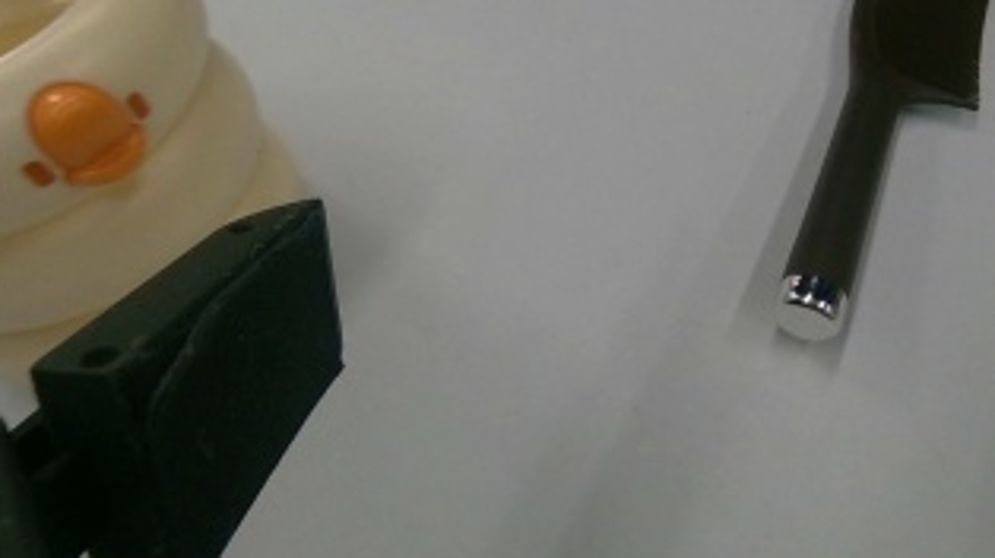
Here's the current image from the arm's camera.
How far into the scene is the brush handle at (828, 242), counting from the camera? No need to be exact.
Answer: 20 centimetres
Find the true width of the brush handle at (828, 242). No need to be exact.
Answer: 2 centimetres
